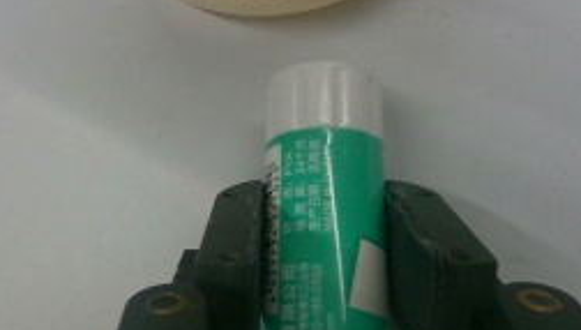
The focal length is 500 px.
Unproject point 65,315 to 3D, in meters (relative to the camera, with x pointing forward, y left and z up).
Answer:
(0.121, 0.056, -0.037)

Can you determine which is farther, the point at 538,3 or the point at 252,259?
the point at 538,3

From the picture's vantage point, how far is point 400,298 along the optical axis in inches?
3.21

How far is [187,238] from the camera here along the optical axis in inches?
4.78

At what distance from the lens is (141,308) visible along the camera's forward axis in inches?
2.59

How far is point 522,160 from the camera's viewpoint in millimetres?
113

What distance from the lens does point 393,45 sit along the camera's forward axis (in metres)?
0.127

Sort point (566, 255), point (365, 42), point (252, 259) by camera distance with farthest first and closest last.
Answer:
1. point (365, 42)
2. point (566, 255)
3. point (252, 259)

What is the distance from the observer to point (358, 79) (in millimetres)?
90

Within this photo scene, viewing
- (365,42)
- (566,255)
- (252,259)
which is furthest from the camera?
(365,42)

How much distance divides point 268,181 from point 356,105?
0.066 feet

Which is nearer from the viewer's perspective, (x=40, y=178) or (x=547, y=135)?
(x=547, y=135)

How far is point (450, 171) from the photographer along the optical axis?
11.5cm

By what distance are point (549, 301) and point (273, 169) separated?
47 millimetres

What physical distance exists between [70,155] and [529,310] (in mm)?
116

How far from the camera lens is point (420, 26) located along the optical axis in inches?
5.03

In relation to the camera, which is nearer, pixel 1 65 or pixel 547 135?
pixel 547 135

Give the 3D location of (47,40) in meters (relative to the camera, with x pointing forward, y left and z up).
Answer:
(0.148, 0.072, 0.037)

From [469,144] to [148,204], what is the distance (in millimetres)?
79

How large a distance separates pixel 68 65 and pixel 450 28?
0.344ft

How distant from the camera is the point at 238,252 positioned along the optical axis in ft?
0.236

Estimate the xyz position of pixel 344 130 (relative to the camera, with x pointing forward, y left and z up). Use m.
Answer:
(0.084, -0.009, 0.006)

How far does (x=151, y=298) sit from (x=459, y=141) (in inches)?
3.15
